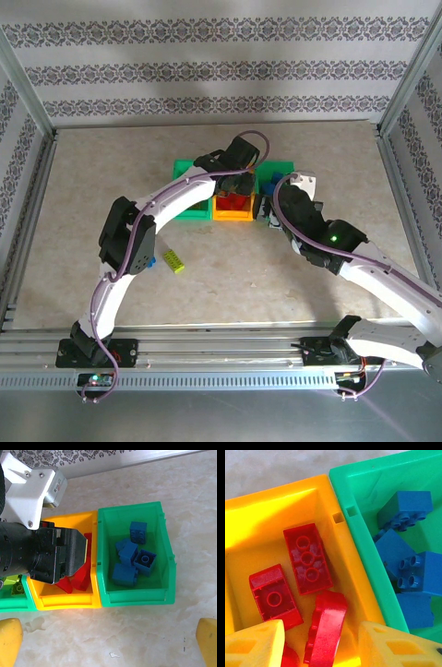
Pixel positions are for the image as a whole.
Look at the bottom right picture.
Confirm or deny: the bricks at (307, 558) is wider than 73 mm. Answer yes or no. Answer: No.
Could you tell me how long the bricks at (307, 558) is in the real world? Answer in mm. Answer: 64 mm.
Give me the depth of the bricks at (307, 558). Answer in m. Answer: 0.174 m.
